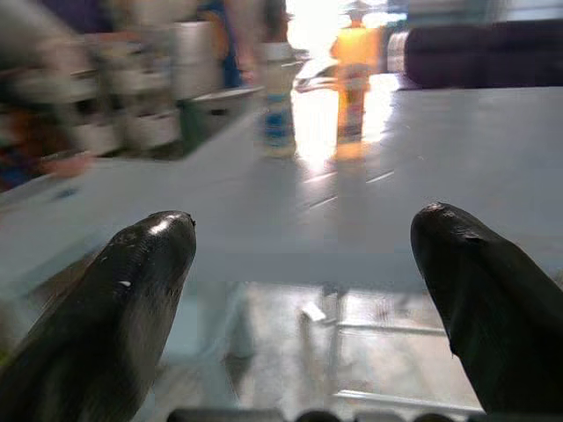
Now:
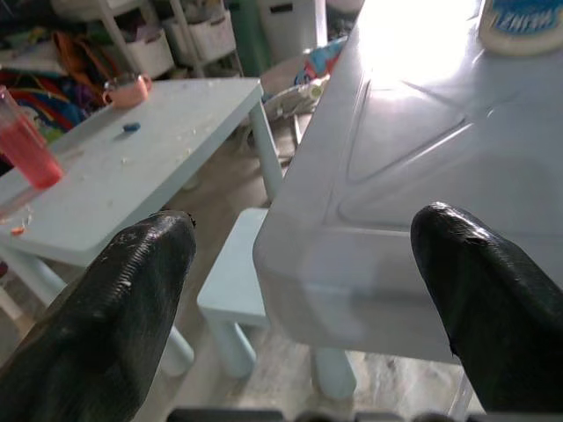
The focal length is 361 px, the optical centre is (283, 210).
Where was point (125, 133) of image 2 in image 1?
[61, 196]
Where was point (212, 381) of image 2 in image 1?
out of view
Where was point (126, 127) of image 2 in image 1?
[63, 191]
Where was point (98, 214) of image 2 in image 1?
[22, 256]
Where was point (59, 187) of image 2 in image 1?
out of view
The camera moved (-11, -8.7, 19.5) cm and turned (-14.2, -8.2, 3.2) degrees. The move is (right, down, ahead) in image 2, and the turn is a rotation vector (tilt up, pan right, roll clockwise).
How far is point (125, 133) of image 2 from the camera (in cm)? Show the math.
Match in image 1: (61, 196)
Lens distortion: small
With the camera's turn undone = (61, 196) rotated by (14.2, 8.2, -3.2) degrees = (118, 119)
Shift in y = 119 - 133 = -14 px
Pixels from centre = 119 - 210 = -91 px
Depth = (focal length * move down - pixels from centre * move ahead) / shift = (361 * (-8.7) - (-91) * 19.5) / (-14) = (-3140.7 - (-1774.5)) / (-14) = -1366.2 / (-14) = 97.6 cm
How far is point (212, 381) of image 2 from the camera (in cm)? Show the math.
Match in image 1: out of view, so can't triangulate
Estimated depth: about 88.5 cm
